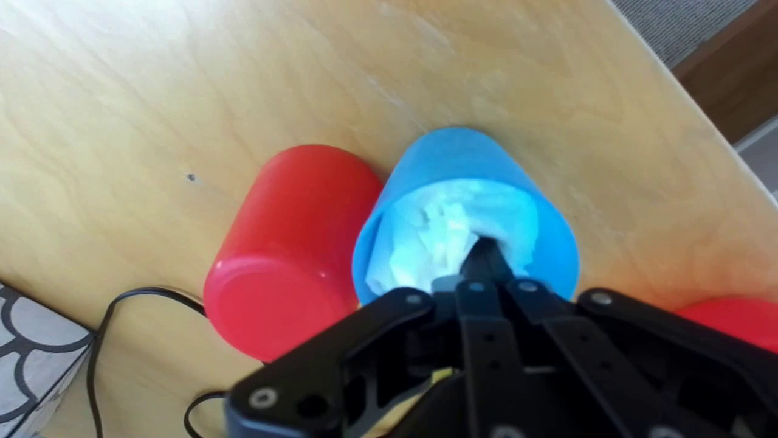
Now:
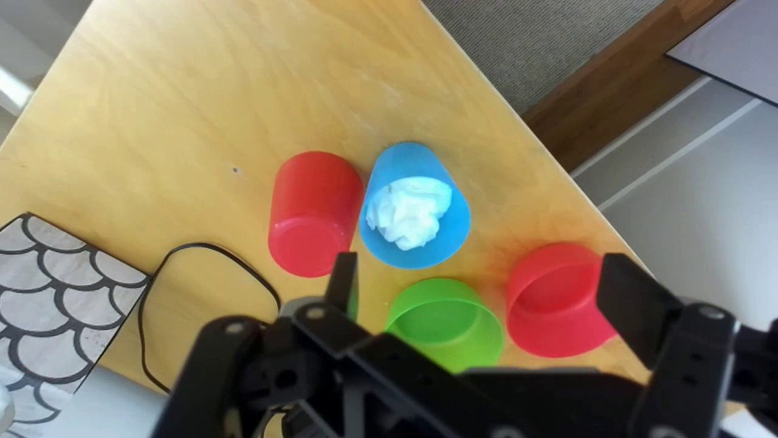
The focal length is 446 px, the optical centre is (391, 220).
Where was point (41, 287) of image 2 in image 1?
out of view
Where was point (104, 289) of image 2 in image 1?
[12, 357]
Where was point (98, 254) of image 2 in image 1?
[19, 302]
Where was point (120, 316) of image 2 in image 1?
[28, 399]
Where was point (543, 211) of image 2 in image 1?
[703, 242]
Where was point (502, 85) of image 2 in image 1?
hidden
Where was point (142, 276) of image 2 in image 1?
[82, 333]
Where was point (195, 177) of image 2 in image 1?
[136, 191]
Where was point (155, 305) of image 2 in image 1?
[110, 370]
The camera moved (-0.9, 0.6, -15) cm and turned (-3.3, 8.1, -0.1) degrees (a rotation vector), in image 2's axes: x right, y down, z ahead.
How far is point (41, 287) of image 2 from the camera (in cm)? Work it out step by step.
In image 1: out of view, so can't triangulate
Depth ≈ 34.8 cm
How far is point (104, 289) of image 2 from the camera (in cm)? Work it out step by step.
In image 1: (12, 357)
Lens distortion: small
Without the rotation = (12, 357) rotated by (3.3, -8.1, 0.1) degrees = (-104, 346)
Shift in x = -104 - 104 = -208 px
Pixels from centre = -104 - 391 = -495 px
Depth = (focal length · move right - pixels from centre · move ahead) / shift = (446 · (-0.9) - (-495) · (-15)) / (-208) = (-401.4 - 7425) / (-208) = -7826.4 / (-208) = 37.6 cm
